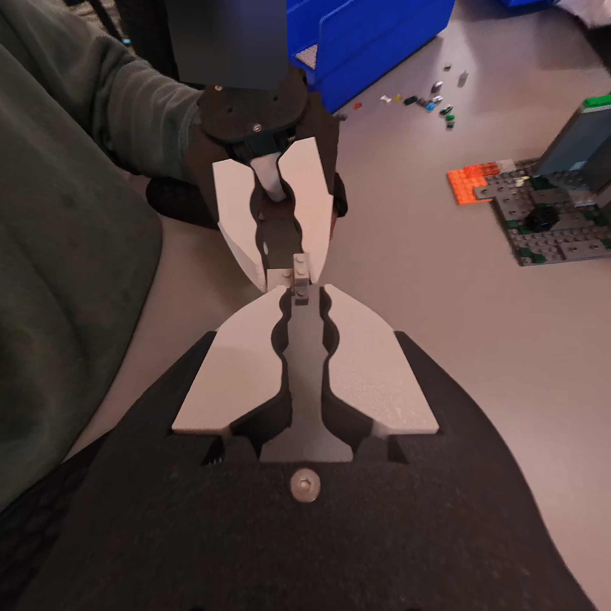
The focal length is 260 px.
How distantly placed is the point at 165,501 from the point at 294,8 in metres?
0.63

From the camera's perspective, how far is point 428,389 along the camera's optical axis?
0.07 metres

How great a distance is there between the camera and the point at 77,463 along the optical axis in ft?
0.65

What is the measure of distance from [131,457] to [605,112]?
36.7cm

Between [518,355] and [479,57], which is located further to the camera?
[479,57]

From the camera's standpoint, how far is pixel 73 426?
0.22 metres

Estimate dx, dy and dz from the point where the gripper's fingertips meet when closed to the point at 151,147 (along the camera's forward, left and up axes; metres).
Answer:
(0.151, 0.177, 0.173)

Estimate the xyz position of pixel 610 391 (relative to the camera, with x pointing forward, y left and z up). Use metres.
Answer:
(0.184, -0.218, -0.062)

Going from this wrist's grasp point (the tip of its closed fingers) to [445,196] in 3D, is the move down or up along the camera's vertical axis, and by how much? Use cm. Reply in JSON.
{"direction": "up", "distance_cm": 10.9}

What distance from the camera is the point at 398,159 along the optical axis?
311mm

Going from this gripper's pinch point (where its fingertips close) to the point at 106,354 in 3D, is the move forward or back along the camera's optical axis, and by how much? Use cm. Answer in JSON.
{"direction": "forward", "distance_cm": 9.5}

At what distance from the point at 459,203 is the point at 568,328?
0.15 metres

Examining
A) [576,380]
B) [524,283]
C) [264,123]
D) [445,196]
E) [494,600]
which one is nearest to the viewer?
[494,600]

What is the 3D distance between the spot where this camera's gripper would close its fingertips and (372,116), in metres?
0.34

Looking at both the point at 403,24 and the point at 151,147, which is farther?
the point at 403,24

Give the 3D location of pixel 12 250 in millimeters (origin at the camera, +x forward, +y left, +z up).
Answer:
(186, 212, 40)

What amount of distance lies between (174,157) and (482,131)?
36.5 cm

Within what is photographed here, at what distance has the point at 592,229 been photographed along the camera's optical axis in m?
0.23

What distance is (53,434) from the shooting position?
21.0 centimetres

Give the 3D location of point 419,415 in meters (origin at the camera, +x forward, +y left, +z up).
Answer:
(0.066, -0.030, -0.028)

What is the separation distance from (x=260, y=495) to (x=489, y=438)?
5.4cm

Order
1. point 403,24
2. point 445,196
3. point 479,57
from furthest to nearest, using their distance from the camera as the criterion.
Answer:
point 479,57 → point 403,24 → point 445,196

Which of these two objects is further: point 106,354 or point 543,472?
point 106,354

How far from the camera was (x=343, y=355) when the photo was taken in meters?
0.09

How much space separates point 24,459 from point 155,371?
10.7 centimetres

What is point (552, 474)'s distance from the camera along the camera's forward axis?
170 mm

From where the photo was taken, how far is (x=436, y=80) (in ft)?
1.19
